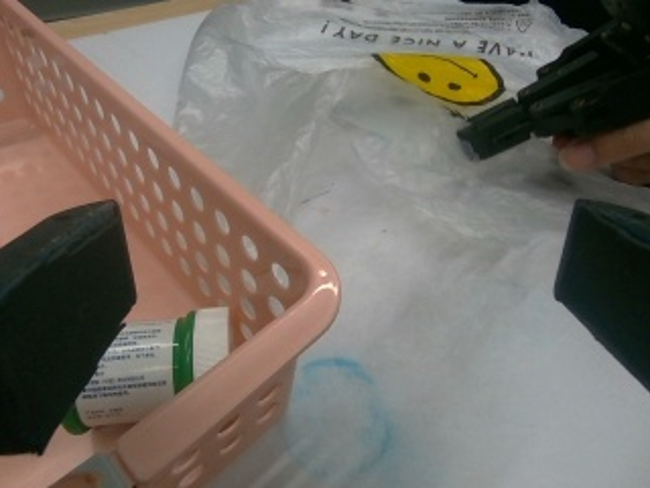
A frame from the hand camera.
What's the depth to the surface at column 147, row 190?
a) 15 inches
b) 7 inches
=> b) 7 inches
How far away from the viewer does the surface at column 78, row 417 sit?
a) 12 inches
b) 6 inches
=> b) 6 inches
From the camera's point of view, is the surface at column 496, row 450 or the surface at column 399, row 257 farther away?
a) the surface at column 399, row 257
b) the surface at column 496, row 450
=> a) the surface at column 399, row 257
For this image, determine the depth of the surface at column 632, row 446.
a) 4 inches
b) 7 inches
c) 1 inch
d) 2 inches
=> b) 7 inches
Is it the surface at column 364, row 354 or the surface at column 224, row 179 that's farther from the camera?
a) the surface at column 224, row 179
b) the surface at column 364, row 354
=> b) the surface at column 364, row 354
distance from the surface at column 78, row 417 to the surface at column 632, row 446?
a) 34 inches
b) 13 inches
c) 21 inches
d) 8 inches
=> d) 8 inches
